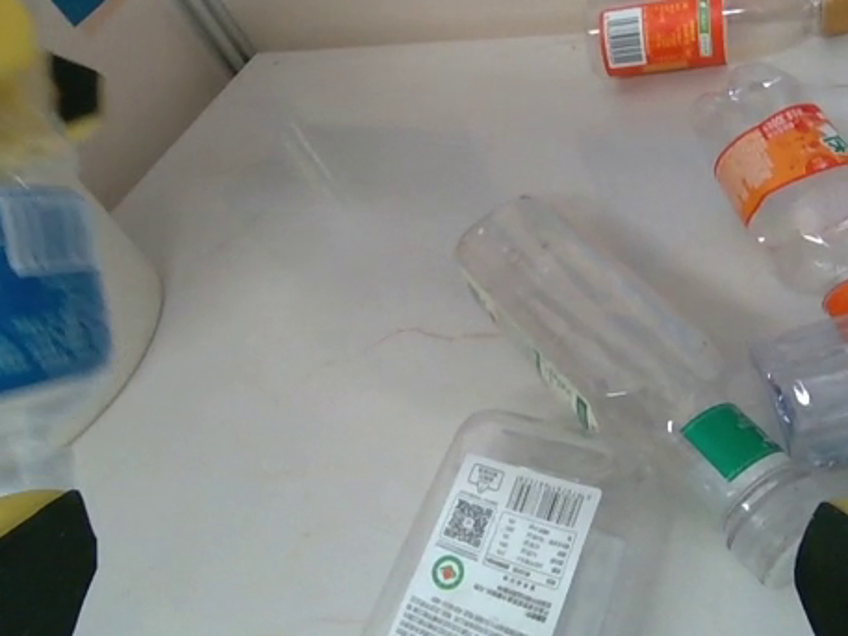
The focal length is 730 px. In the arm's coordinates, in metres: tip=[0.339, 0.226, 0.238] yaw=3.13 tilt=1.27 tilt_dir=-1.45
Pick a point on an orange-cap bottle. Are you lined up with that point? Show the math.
Orange-cap bottle: pixel (802, 191)
Where the gripper would land, going straight down: below the picture
Offset right in the picture ≈ 0.104 m
Offset up in the picture ≈ 0.215 m
Picture right, in the arm's axes = (cos(yaw), sin(yaw)) = (cos(3.13), sin(3.13)) = (-1.000, 0.012)
Picture up, in the arm's axes = (-sin(yaw), cos(yaw)) = (-0.012, -1.000)
Move = offset right * picture right + offset up * picture up = 0.104 * (-1.000, 0.012) + 0.215 * (-0.012, -1.000) = (-0.107, -0.214) m
New position = tip + move = (0.339, 0.226) + (-0.107, -0.214) = (0.232, 0.012) m
Length of the move = sqrt((-0.107)^2 + (-0.214)^2) = 0.239 m
Lined up (within 0.02 m)? 0.239 >= 0.02, so no
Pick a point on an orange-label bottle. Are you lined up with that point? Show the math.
Orange-label bottle: pixel (795, 145)
Where the gripper would land, going straight down: below the picture
Offset right in the picture ≈ 0.109 m
Offset up in the picture ≈ 0.239 m
Picture right, in the arm's axes = (cos(yaw), sin(yaw)) = (cos(3.13), sin(3.13)) = (-1.000, 0.012)
Picture up, in the arm's axes = (-sin(yaw), cos(yaw)) = (-0.012, -1.000)
Move = offset right * picture right + offset up * picture up = 0.109 * (-1.000, 0.012) + 0.239 * (-0.012, -1.000) = (-0.112, -0.238) m
New position = tip + move = (0.339, 0.226) + (-0.112, -0.238) = (0.227, -0.012) m
Length of the move = sqrt((-0.112)^2 + (-0.238)^2) = 0.263 m
Lined up (within 0.02 m)? 0.263 >= 0.02, so no
